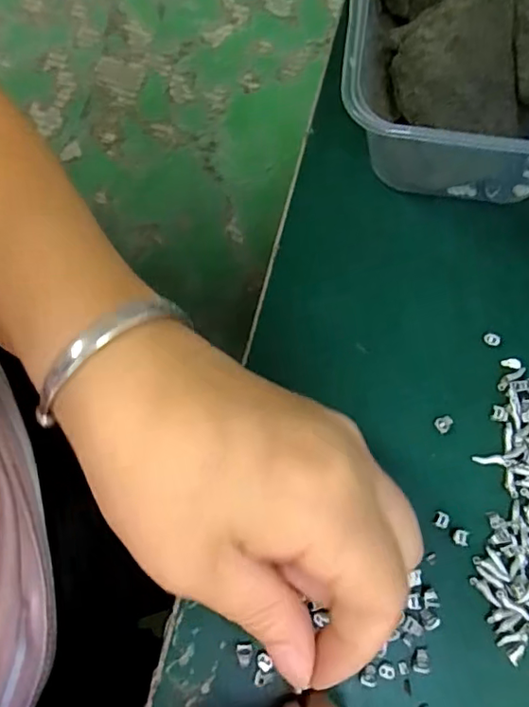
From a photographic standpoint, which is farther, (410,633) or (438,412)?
(438,412)

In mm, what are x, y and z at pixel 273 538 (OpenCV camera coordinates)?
(3, 47, 141)

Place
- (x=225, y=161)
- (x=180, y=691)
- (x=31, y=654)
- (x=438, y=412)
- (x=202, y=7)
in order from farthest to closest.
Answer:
(x=202, y=7), (x=225, y=161), (x=31, y=654), (x=438, y=412), (x=180, y=691)

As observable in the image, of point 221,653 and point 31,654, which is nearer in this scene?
point 221,653

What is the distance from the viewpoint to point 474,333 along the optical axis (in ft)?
0.77

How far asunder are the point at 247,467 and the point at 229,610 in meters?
0.05

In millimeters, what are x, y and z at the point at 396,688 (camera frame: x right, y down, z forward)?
(47, 120, 198)

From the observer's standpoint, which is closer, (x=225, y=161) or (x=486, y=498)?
(x=486, y=498)

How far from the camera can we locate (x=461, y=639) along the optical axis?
0.661 ft

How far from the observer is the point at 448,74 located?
0.22 metres

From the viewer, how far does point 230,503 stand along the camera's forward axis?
0.455ft

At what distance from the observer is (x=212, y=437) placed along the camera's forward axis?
0.14 m

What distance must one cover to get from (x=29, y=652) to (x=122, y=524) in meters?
0.18

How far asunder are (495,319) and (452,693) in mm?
143

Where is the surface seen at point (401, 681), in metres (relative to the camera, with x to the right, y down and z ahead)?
(0.049, 0.118, 0.198)

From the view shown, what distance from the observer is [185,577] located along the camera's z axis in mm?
152

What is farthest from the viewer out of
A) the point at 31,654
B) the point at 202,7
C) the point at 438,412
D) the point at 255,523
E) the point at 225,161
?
the point at 202,7

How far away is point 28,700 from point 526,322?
294mm

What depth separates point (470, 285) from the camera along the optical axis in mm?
240

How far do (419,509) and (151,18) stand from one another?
4.532ft

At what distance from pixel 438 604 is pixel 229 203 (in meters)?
0.99

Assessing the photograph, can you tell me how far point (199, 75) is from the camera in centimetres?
120.5

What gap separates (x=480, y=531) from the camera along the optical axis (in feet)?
0.69
